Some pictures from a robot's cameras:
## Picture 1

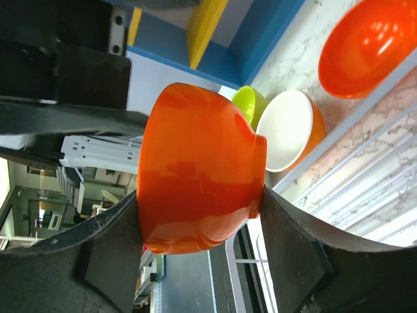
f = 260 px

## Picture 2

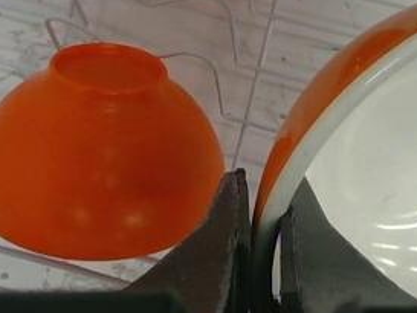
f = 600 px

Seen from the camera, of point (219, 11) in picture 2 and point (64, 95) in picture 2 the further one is point (219, 11) in picture 2.
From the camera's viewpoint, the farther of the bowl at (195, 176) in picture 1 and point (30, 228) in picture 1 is point (30, 228) in picture 1.
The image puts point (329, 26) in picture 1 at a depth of 0.389 metres.
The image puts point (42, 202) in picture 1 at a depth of 4.021 metres.
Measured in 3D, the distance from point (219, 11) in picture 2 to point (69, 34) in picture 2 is 0.090 metres.
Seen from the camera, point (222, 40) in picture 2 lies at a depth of 0.343 metres.
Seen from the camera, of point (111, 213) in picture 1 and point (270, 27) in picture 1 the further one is point (270, 27) in picture 1.
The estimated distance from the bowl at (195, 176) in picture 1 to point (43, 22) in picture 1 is 0.132 metres.
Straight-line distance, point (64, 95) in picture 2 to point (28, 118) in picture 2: 0.018 metres.
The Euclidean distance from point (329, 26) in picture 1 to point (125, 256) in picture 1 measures 0.436 metres.
